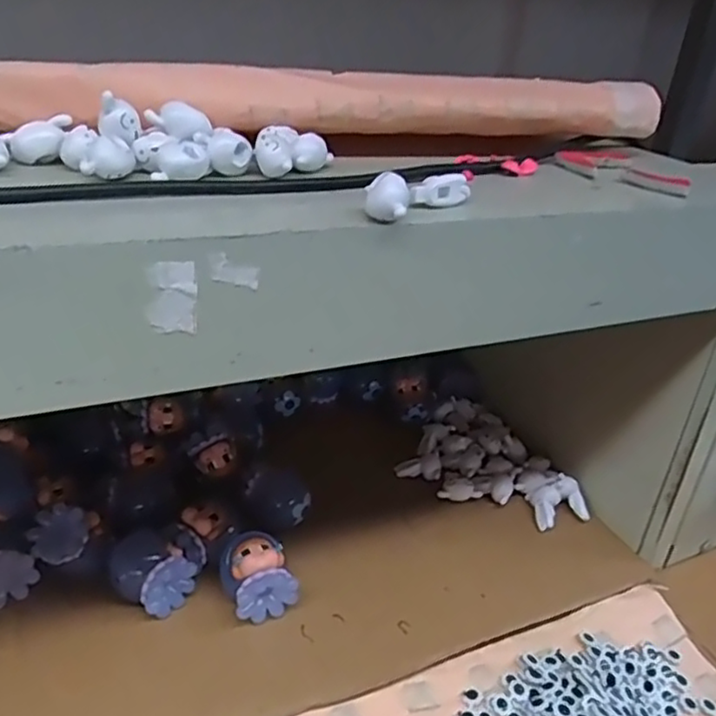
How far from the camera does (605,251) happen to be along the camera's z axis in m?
0.322

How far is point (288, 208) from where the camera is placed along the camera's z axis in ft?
0.868

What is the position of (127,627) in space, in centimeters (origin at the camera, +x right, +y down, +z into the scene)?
(-13.6, 15.9, 39.4)

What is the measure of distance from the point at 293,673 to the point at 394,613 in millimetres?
74

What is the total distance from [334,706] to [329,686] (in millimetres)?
11

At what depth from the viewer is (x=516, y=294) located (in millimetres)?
303

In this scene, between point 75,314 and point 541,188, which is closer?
point 75,314

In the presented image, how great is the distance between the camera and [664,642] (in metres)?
0.434

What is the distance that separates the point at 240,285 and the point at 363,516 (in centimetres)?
30.2

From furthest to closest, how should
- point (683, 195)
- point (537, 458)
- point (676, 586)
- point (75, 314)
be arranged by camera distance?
point (537, 458), point (676, 586), point (683, 195), point (75, 314)

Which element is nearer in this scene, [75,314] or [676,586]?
[75,314]

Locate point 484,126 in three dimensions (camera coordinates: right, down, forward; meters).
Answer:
(0.070, -0.129, 0.373)

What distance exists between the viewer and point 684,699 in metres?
0.399

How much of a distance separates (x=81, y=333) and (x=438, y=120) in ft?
0.729

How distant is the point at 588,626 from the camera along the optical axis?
17.22 inches

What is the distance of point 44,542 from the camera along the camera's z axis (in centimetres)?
40.1

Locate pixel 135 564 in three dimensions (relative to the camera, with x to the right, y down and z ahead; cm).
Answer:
(-13.4, 12.4, 40.2)

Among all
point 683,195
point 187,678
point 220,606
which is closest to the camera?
point 683,195

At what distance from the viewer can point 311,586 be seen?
433 millimetres

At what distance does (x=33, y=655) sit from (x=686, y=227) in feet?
1.383

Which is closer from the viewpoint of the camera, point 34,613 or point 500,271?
point 500,271

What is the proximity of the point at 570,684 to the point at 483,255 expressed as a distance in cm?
26.6

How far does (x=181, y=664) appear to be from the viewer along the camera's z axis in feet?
1.248
